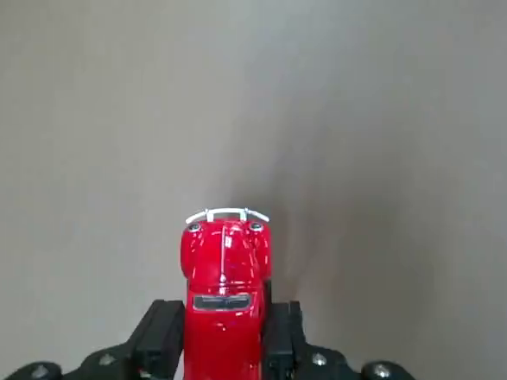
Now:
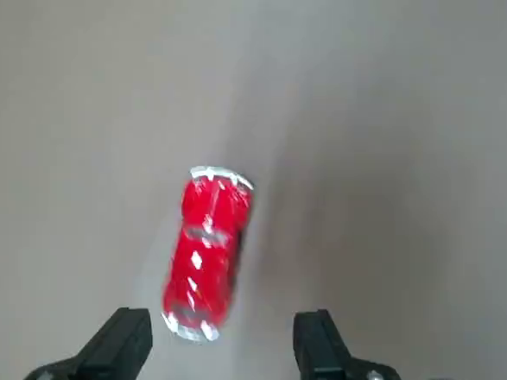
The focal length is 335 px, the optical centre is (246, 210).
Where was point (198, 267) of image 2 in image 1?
moved
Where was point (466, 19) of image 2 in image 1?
[476, 20]
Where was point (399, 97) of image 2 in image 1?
[420, 93]
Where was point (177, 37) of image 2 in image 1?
[211, 52]
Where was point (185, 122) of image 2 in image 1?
[222, 127]
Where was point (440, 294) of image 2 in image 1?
[477, 277]
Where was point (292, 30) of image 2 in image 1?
[316, 40]
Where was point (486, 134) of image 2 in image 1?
[506, 121]
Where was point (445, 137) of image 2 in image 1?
[467, 127]
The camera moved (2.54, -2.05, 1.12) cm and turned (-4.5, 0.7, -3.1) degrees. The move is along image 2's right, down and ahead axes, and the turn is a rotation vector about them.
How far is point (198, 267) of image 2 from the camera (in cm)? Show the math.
Same point in image 1: it moved, so can't triangulate
Depth by eye ~ 20.4 cm
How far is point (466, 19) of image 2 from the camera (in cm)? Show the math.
Same point in image 1: (476, 20)
Lens distortion: small
Without the rotation = (476, 20) rotated by (4.5, -0.7, 3.1) degrees = (492, -1)
Shift in x = 492 - 466 = 26 px
Pixels from centre = 492 - 246 = 246 px
Depth = (focal length * move right - pixels from centre * move ahead) / shift = (335 * 2.54 - 246 * 1.12) / 26 = (850.9 - 275.52) / 26 = 575.38 / 26 = 22.1 cm
